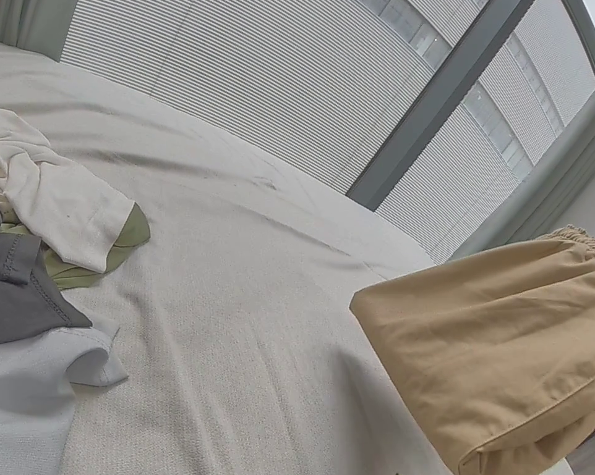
In camera coordinates, the spot at pixel (288, 94) has a depth of 127cm.
From the look of it, the spot at pixel (207, 52) is 108cm from the camera.
Seen from the camera, the spot at pixel (135, 132) lies at a depth of 56cm.
The segment joining the spot at pixel (390, 325) and the spot at pixel (7, 388) has a length of 28cm.
The spot at pixel (288, 94) and the spot at pixel (207, 52) are 34cm apart.
The distance of the spot at pixel (135, 132) from the spot at pixel (175, 311) is about 45cm.
The z-distance from the camera to the spot at pixel (7, 388) is 11cm.
The camera sees the spot at pixel (175, 311) at a depth of 26cm.
